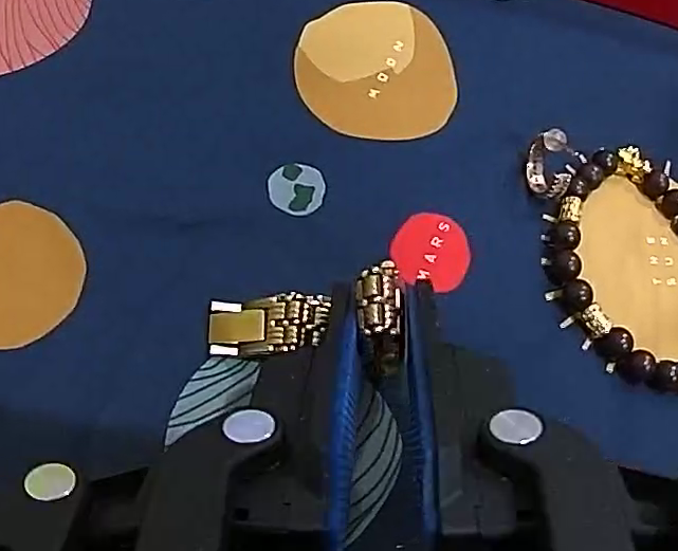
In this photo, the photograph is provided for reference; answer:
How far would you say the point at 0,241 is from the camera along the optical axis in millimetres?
136

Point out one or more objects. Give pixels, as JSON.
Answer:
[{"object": "gold link bracelet", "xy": [269, 326]}]

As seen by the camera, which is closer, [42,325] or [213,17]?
[42,325]

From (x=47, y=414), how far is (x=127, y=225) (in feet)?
0.15

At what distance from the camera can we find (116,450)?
123 millimetres

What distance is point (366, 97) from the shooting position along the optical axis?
17.0 cm

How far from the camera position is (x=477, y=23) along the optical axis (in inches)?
7.39

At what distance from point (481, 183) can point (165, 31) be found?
0.10 m

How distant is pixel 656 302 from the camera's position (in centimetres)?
15.9

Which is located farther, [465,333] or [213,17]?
[213,17]

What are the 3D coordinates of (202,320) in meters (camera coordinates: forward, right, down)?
(0.138, -0.029, 0.010)

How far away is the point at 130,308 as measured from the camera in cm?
13.6

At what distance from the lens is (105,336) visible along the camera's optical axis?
13.2 centimetres

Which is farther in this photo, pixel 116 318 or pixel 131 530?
pixel 116 318

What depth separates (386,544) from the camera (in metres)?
0.12

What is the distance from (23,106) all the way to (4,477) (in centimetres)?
9.3

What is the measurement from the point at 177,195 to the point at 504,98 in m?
0.10

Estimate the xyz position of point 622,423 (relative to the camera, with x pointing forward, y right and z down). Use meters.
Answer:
(0.143, 0.066, 0.038)
